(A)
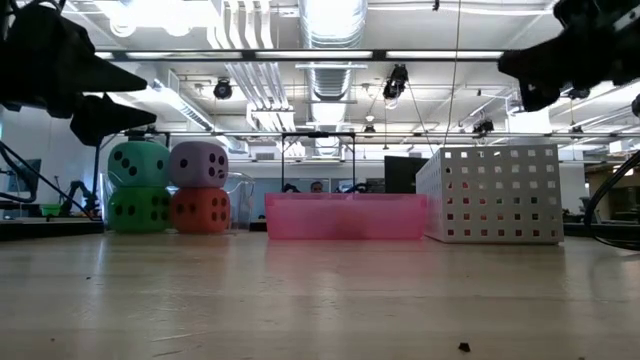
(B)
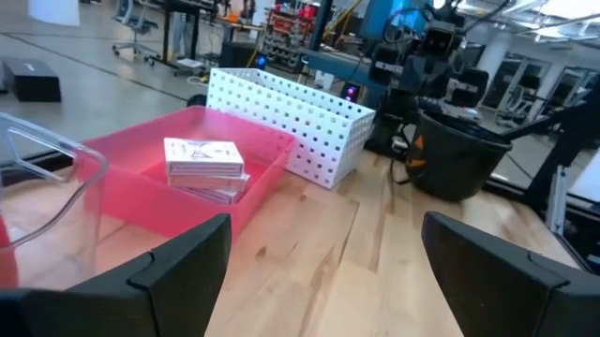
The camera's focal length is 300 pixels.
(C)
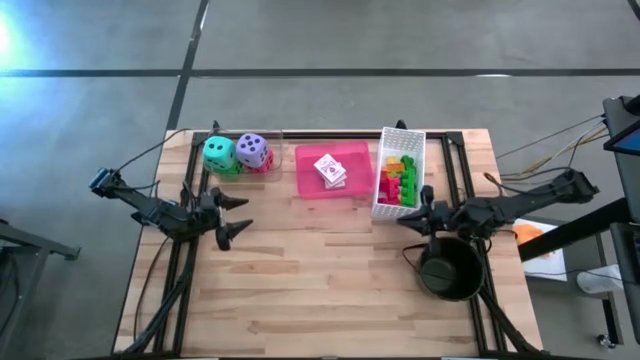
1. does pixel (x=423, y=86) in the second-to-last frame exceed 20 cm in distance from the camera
Yes.
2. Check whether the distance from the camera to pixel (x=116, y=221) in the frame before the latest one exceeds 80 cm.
No.
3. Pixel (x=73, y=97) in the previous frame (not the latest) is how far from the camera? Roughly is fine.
280 cm.
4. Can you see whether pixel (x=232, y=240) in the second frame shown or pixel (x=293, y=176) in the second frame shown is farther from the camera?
Pixel (x=293, y=176) in the second frame shown.
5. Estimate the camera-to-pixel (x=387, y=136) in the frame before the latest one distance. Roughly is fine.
73 cm.
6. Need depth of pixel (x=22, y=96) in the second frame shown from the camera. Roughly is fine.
243 cm.
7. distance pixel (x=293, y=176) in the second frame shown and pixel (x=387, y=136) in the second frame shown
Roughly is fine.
31 cm.
